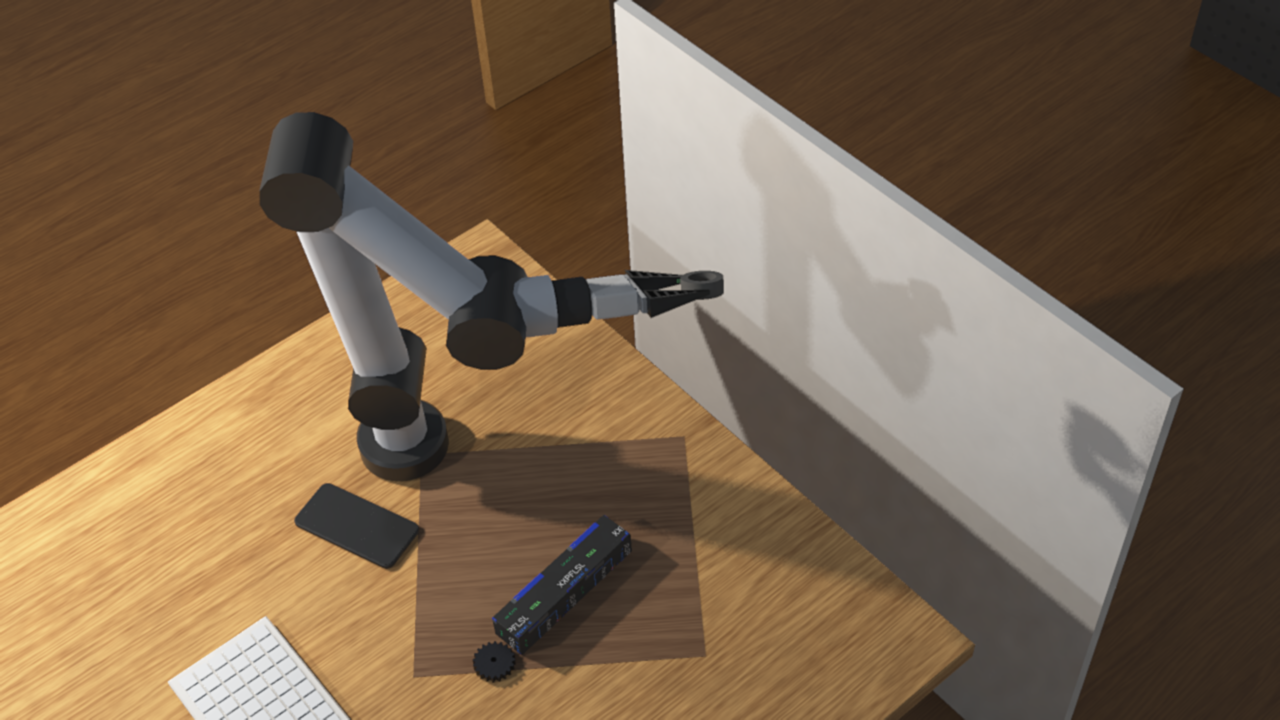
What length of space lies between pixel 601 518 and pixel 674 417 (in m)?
0.20

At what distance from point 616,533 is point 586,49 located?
75.97 inches

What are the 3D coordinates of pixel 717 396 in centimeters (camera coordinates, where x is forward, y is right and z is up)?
(263.8, 12.6, -5.9)

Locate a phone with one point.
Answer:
[357,525]

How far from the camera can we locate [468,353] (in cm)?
174.6

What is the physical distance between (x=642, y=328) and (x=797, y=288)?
1.714 ft

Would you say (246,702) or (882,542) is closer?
(246,702)

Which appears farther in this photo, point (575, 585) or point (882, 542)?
point (882, 542)

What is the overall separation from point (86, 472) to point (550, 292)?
701mm

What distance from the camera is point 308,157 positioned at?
1644 millimetres

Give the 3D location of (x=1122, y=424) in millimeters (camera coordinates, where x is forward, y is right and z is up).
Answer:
(1842, 548, -73)

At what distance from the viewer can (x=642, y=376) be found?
2109 mm

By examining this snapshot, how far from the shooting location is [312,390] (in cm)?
211.5

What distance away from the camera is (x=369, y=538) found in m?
1.95

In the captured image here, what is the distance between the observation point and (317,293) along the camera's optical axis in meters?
3.20

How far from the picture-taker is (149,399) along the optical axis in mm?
3039

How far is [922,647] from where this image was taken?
1.83 m

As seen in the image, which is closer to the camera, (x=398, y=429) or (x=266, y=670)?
(x=266, y=670)
